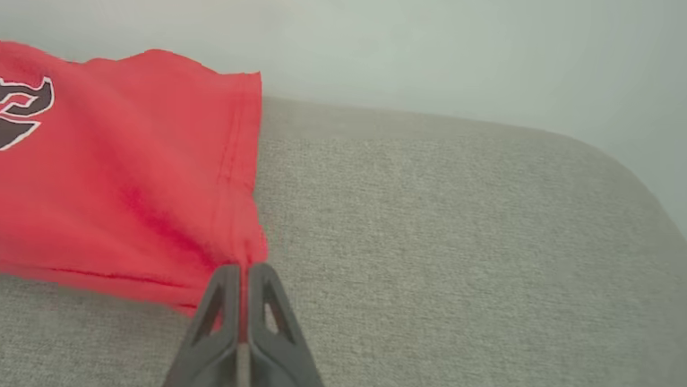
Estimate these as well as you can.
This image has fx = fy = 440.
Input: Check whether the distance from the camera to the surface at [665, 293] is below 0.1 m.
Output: no
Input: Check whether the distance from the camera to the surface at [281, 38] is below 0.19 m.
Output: no
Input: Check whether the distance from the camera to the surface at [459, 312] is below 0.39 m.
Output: yes
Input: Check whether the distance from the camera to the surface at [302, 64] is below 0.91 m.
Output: yes
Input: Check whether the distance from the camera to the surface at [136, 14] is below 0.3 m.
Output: no
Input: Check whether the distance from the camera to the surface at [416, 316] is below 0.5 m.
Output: yes
